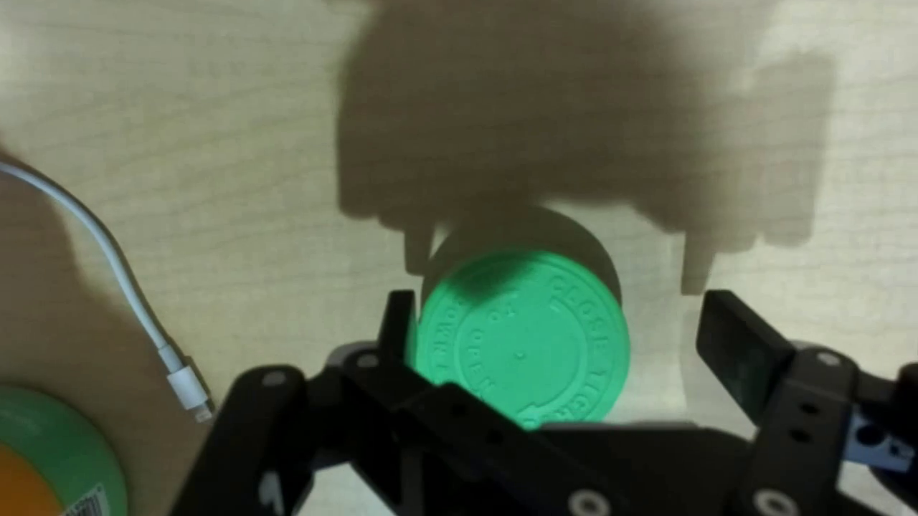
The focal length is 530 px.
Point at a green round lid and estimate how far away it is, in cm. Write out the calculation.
Location: (524, 330)
Endpoints: (435, 288), (624, 381)
Span in the image = √((624 - 435)² + (381 - 288)²) = 211 px
True span ≈ 6.8 cm
Depth = focal length × true span / span in the image = 530 × 6.8 / 211 = 17.1 cm
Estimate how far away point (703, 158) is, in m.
0.175
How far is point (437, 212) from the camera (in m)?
0.184
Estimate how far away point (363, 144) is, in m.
0.181
